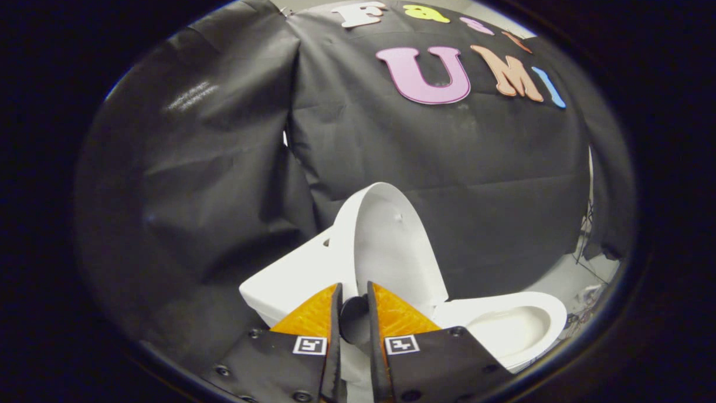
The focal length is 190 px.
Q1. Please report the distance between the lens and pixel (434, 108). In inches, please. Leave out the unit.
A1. 19.7

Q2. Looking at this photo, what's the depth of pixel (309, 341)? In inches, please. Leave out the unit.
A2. 2.4

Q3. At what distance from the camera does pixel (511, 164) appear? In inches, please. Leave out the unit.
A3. 19.3

